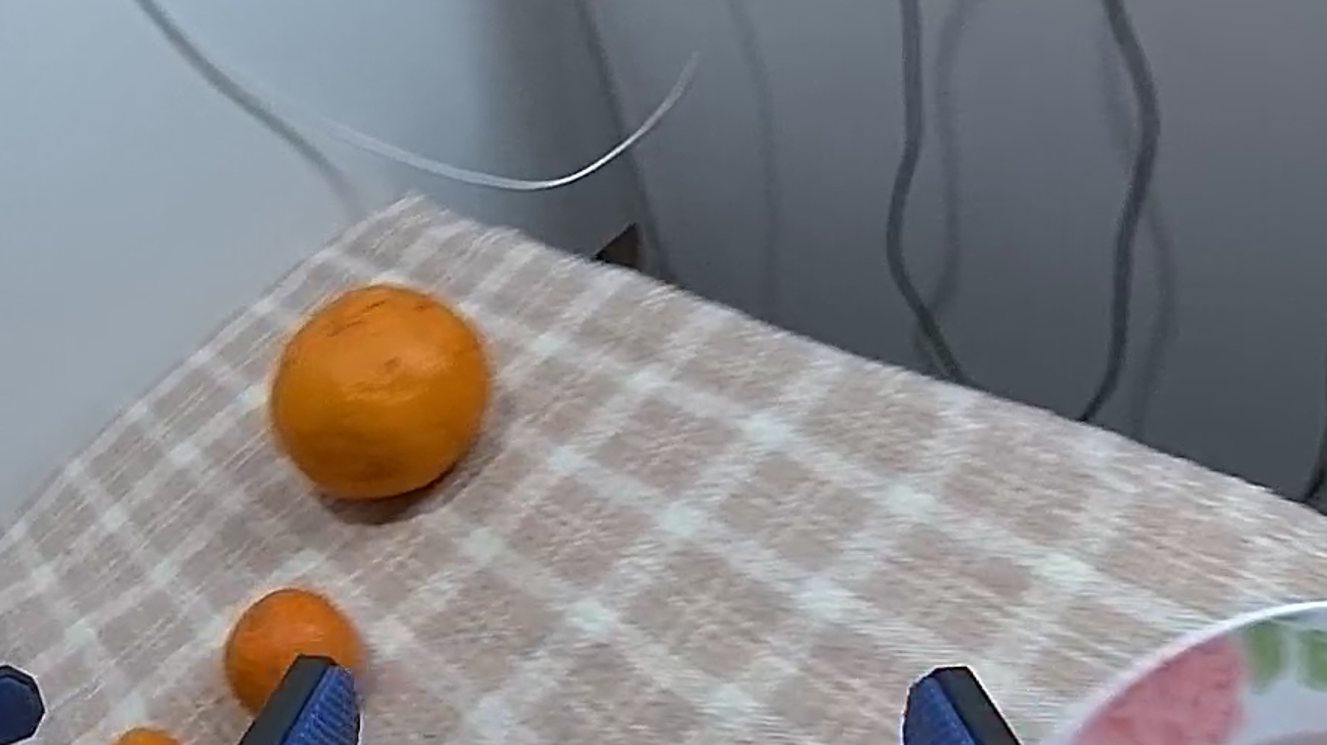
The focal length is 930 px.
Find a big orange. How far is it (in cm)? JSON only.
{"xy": [378, 392], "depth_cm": 26.7}
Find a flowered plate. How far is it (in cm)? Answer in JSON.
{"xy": [1240, 724], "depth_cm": 15.4}
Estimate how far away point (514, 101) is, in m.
0.508
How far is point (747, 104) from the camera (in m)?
0.486
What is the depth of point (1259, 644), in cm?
15.6
